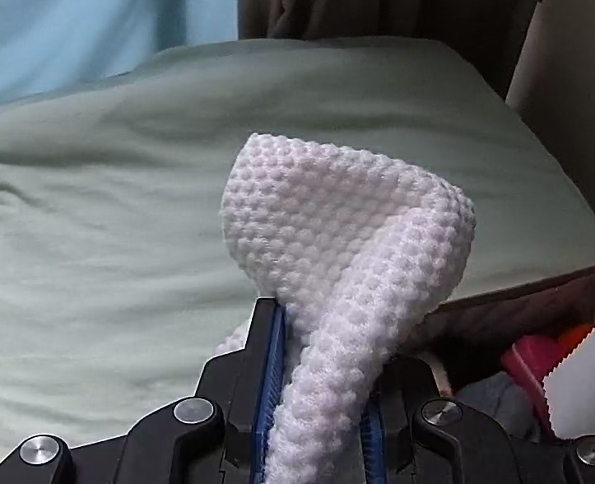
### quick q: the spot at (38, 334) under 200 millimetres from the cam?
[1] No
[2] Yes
[1] No

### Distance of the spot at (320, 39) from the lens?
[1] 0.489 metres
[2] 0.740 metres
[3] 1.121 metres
[2] 0.740 metres

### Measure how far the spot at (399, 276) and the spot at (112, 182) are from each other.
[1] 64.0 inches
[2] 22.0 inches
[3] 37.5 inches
[2] 22.0 inches

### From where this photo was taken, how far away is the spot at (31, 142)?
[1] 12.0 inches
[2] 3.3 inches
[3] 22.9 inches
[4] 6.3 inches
[3] 22.9 inches

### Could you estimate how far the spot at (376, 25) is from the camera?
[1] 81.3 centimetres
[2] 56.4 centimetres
[1] 81.3 centimetres

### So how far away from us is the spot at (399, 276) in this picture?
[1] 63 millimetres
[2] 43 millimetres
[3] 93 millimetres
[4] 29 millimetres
[3] 93 millimetres

